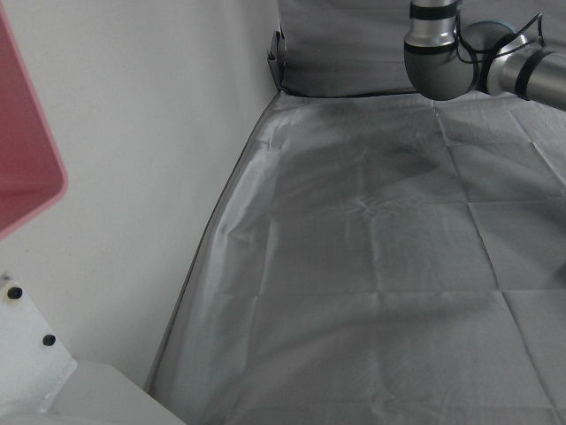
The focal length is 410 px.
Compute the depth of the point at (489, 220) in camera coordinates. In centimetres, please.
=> The point at (489, 220) sits about 67.6 cm away.
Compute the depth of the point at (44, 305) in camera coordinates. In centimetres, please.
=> The point at (44, 305) sits about 38.1 cm away.
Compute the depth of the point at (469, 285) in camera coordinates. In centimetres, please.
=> The point at (469, 285) sits about 57.6 cm away.
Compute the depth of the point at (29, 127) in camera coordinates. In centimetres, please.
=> The point at (29, 127) sits about 26.2 cm away.
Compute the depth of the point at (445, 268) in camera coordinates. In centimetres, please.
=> The point at (445, 268) sits about 60.6 cm away.
